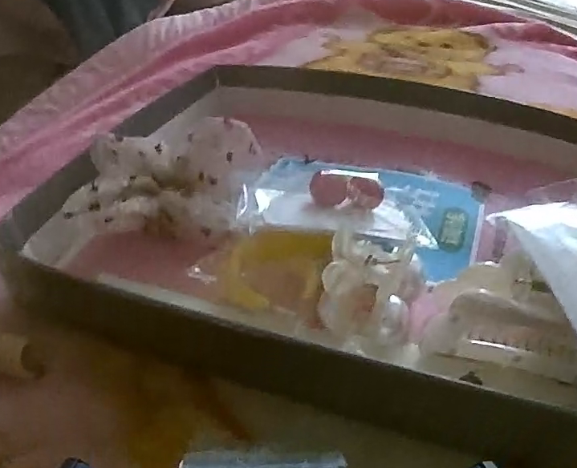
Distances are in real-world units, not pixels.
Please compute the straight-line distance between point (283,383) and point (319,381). approximately 1.5 cm
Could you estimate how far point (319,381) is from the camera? approximately 14.8 cm
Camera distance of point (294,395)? approximately 15.9 cm
